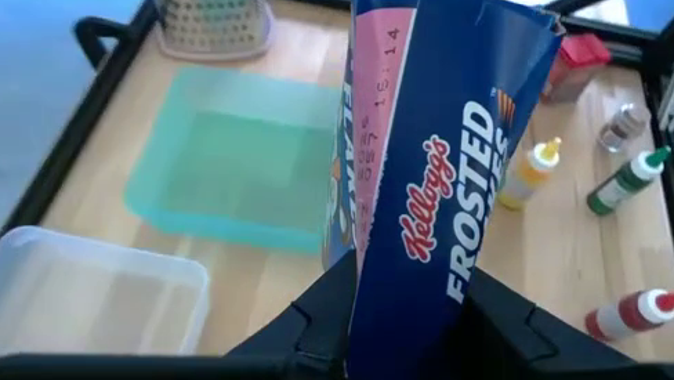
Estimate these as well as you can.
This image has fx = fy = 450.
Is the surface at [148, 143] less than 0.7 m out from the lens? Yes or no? Yes
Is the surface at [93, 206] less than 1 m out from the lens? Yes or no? Yes
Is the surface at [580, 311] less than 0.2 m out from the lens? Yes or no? No
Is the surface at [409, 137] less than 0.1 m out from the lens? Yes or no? Yes
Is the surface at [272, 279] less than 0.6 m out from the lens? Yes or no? Yes
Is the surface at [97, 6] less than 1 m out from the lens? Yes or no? No
